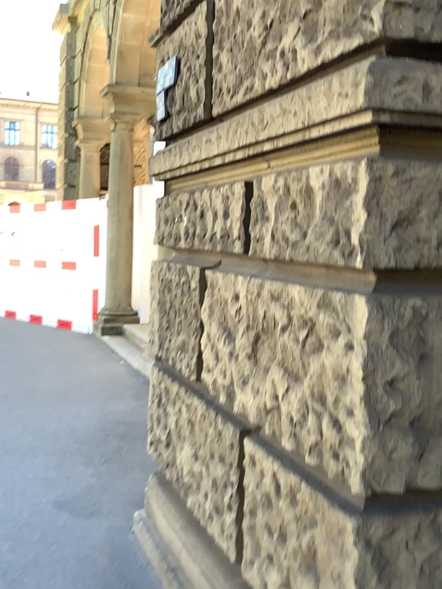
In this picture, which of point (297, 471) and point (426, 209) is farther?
point (297, 471)

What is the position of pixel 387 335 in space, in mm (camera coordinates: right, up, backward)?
(372, -92, -1498)

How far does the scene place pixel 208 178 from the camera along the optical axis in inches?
95.0

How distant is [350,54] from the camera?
5.05ft

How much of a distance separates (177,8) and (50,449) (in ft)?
10.1

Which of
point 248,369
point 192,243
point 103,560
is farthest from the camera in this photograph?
point 103,560

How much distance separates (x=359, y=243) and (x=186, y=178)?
1.26 meters

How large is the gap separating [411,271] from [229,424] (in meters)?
0.96

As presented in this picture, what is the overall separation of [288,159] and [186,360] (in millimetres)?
1070

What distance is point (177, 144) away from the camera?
2741 mm

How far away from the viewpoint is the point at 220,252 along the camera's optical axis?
2337 millimetres

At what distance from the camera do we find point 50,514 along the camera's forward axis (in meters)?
3.53

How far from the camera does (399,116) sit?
1.46m

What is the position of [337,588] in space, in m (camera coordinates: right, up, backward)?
(0.28, -0.70, -1.61)

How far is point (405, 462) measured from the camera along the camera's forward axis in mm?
1535

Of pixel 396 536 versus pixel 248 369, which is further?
pixel 248 369

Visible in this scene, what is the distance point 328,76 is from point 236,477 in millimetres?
1289

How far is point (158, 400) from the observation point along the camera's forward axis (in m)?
3.17

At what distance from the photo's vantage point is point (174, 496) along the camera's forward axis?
9.68ft

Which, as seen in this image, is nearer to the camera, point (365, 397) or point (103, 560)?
point (365, 397)

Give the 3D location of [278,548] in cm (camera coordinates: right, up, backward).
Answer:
(16, -71, -188)

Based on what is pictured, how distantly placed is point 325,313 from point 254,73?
88 centimetres

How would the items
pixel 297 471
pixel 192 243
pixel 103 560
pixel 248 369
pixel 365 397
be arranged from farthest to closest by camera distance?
pixel 103 560 > pixel 192 243 > pixel 248 369 > pixel 297 471 > pixel 365 397
